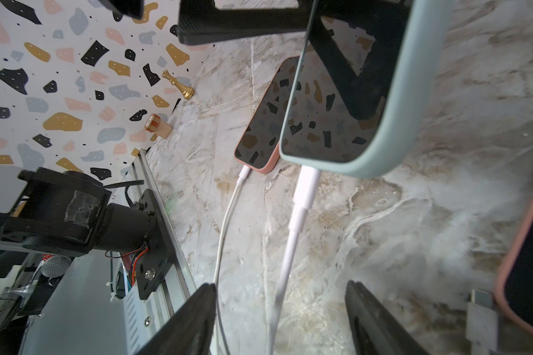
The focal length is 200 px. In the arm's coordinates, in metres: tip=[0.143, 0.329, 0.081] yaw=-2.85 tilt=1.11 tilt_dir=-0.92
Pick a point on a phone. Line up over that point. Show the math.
Phone: at (258, 150)
Spot straight below the gripper: (338, 297)
Error right in the picture ≈ -0.072 m
Error up in the picture ≈ 0.143 m
Picture right, in the arm's axes = (cos(yaw), sin(yaw)) = (cos(-2.85), sin(-2.85)) = (-0.958, -0.287)
Picture up, in the arm's axes = (-sin(yaw), cos(yaw)) = (0.287, -0.958)
Move = error right · picture right + error up · picture up = -0.072 · (-0.958, -0.287) + 0.143 · (0.287, -0.958) = (0.110, -0.116) m
Target = tip + move = (0.143, 0.329) + (0.110, -0.116) = (0.253, 0.213) m
Length of the move = √(0.110² + (-0.116)²) = 0.160 m
Lined up before moving (within 0.02 m)? 0.160 ≥ 0.02, so no
